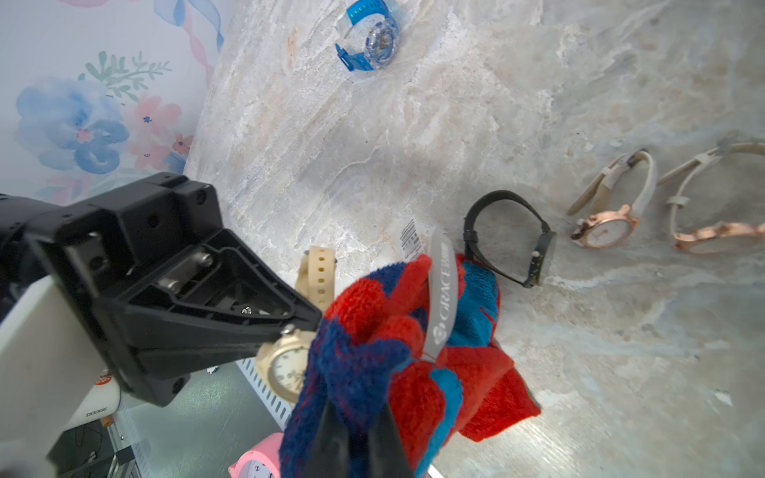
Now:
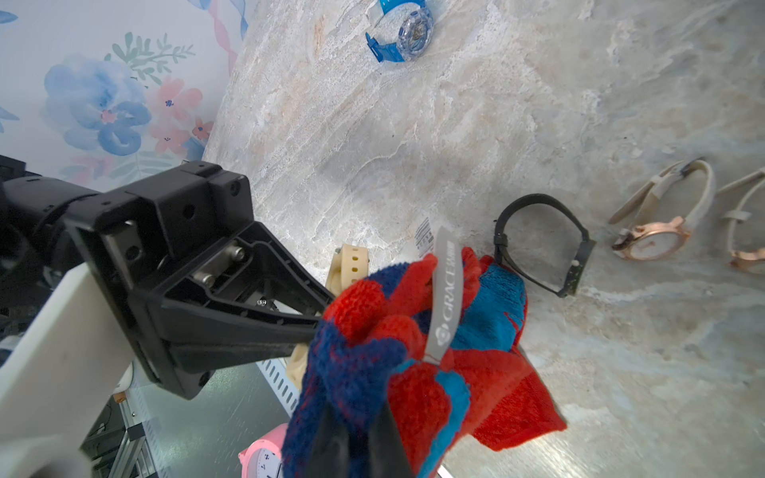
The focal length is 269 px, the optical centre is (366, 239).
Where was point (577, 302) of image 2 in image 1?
[544, 291]
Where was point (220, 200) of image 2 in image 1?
[185, 210]
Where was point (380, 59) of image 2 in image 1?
[351, 68]
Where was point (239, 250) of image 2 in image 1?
[207, 256]
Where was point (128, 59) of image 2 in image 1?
[103, 78]
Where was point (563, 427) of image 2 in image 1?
[537, 412]
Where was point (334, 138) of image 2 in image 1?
[311, 147]
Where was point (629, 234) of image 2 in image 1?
[584, 224]
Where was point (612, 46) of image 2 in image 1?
[561, 49]
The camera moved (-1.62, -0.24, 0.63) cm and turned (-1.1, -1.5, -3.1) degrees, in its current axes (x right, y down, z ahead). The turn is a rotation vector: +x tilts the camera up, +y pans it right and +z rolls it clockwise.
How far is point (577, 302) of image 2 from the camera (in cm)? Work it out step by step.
Match in image 1: (544, 291)
Lens distortion: small
Corrected for the turn = (544, 291) rotated by (1.1, 1.5, 3.1) degrees = (551, 296)
Disparity in x = 551 - 577 = -26 px
Pixels from centre = 551 - 366 = 185 px
Depth = (focal length · move right - pixels from centre · move ahead) / disparity = (269 · (-1.62) - 185 · 0.63) / (-26) = (-435.78 - 116.55) / (-26) = -552.33 / (-26) = 21.2 cm
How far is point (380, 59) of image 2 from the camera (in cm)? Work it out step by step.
Match in image 1: (351, 68)
Lens distortion: small, but non-square pixels can throw off triangulation
Depth ≈ 32.0 cm
